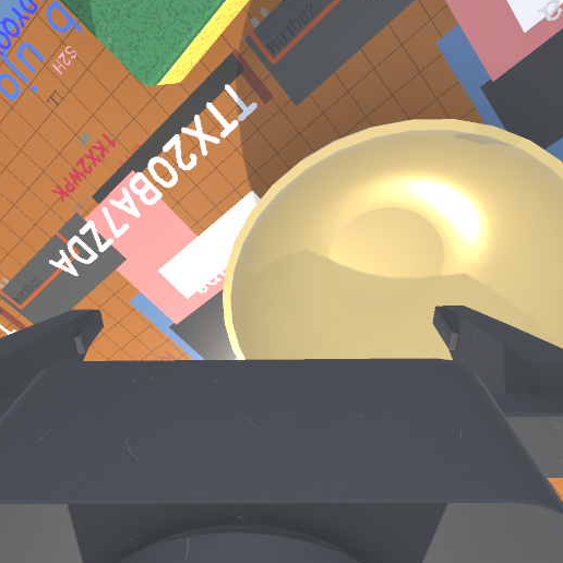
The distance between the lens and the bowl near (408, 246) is 185 mm.
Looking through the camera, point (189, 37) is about 125 mm away.
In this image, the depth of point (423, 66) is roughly 155 mm.
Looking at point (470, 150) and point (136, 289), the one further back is point (136, 289).
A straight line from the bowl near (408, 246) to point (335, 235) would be 33 mm long.
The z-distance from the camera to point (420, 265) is 189 mm.
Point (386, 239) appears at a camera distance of 184 mm.
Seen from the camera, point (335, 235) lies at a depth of 184 mm.
